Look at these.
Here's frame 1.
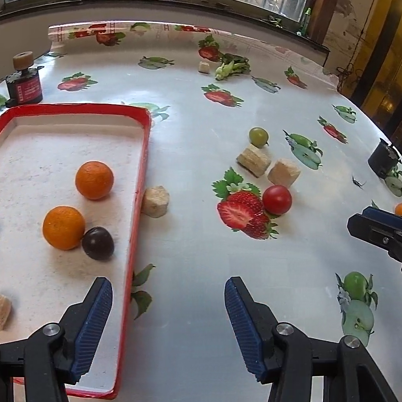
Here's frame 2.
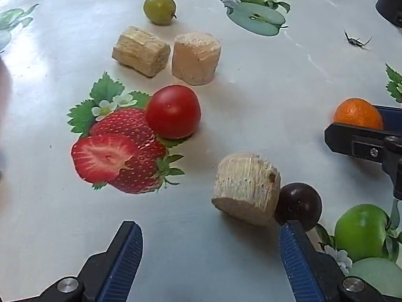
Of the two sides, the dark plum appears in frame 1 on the left.
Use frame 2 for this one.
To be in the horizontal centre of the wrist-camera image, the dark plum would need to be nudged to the left.
